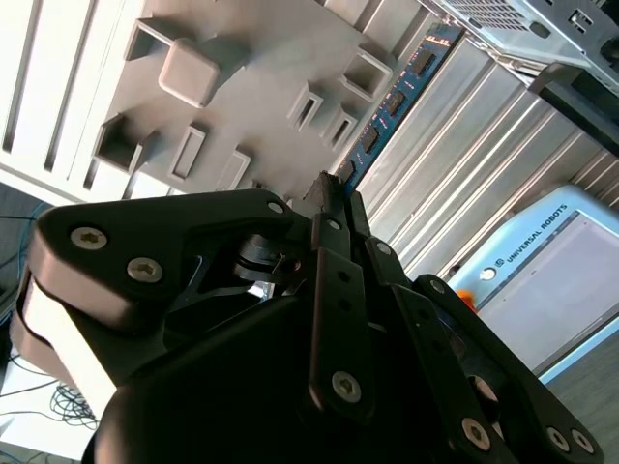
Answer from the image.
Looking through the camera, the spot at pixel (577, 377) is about 1.797 meters away.
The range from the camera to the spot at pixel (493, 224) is 0.423 meters.
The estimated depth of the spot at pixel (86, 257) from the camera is 0.071 meters.
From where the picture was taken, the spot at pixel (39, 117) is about 0.360 meters away.
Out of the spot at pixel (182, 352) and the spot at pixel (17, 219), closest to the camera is the spot at pixel (182, 352).
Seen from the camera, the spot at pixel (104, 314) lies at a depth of 0.070 meters.
